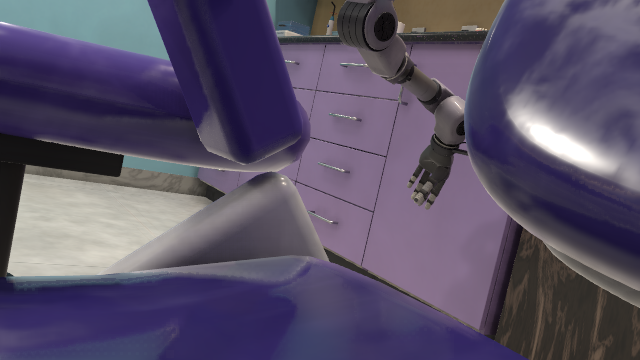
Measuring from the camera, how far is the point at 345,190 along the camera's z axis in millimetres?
2056

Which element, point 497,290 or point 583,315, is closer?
point 583,315

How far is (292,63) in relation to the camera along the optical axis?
2.503m

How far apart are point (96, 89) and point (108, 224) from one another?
1908mm

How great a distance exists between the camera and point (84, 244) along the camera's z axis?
1842 millimetres

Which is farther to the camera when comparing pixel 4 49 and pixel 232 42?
pixel 4 49

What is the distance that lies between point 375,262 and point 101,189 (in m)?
1.556

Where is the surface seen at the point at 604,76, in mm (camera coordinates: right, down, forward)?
(138, -50, 287)

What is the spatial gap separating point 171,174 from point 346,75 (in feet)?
4.550

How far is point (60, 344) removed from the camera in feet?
0.578

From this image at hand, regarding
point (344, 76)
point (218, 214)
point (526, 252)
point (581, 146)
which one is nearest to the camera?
point (581, 146)

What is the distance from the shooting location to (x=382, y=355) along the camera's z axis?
18.5cm

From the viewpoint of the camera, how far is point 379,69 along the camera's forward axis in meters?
1.175

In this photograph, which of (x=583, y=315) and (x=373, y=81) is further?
(x=373, y=81)

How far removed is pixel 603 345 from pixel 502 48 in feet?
3.691

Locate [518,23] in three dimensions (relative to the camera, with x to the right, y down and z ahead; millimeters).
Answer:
(112, -88, 335)

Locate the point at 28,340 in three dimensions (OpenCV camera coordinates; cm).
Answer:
(-8.6, 4.8, 17.6)

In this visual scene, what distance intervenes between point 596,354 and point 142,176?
2394 mm

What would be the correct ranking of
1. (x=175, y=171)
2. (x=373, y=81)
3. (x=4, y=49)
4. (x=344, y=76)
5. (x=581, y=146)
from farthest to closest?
(x=175, y=171) > (x=344, y=76) > (x=373, y=81) > (x=4, y=49) > (x=581, y=146)

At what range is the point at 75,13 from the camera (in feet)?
9.102

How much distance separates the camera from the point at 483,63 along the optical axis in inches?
13.36

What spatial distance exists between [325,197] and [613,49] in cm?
187.1

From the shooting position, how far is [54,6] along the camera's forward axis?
8.937 ft
